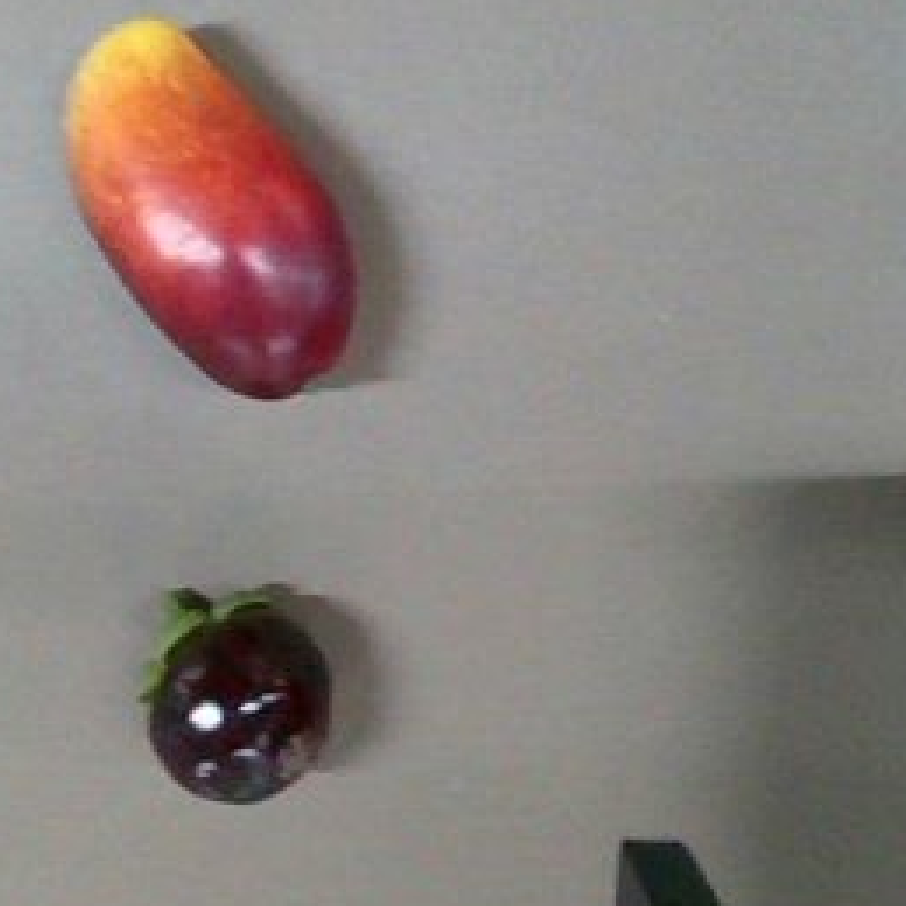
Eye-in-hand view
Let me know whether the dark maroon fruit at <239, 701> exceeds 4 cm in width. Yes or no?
yes
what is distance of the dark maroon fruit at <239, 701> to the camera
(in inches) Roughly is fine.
The camera sees the dark maroon fruit at <239, 701> at a depth of 16 in.
